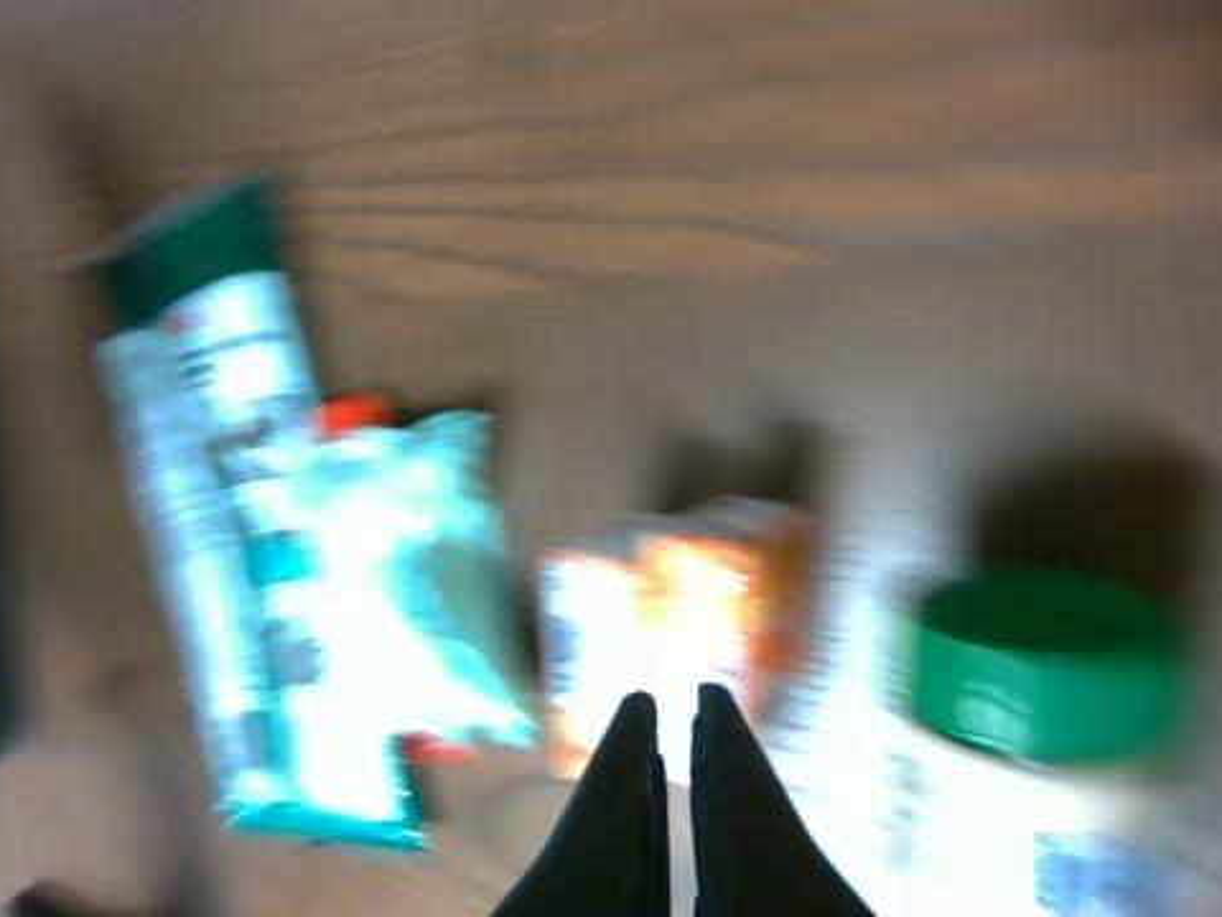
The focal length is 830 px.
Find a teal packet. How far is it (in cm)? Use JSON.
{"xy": [204, 360], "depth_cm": 35.0}
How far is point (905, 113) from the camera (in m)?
0.217
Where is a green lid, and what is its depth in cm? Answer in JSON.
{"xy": [1050, 648], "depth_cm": 17.2}
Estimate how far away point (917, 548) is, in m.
0.237
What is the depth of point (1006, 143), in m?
0.208
